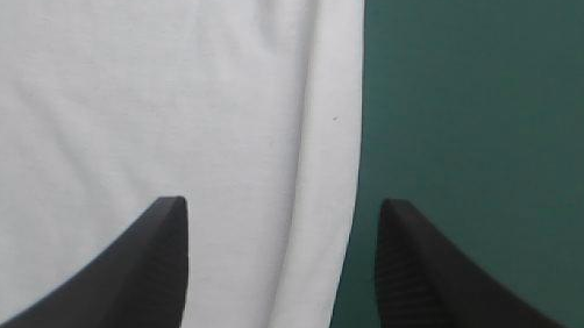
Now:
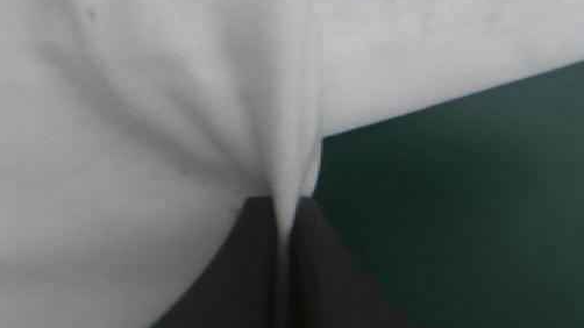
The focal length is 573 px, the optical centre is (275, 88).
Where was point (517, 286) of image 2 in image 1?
out of view
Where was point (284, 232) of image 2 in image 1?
on the gripper
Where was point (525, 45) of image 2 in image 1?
out of view
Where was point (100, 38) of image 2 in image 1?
out of view
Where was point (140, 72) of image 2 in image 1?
out of view
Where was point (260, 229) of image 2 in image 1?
on the gripper
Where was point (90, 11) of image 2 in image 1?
out of view
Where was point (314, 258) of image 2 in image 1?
on the gripper
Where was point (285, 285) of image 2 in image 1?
on the gripper
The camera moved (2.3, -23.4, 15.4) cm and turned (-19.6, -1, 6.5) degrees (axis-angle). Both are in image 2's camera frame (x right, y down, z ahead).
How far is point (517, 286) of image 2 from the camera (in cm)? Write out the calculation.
Same point in image 1: out of view, so can't triangulate
Estimated depth ≈ 15.7 cm
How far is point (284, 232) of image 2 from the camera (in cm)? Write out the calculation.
Same point in image 1: it moves with the camera, so can't triangulate
Estimated depth ≈ 10.4 cm
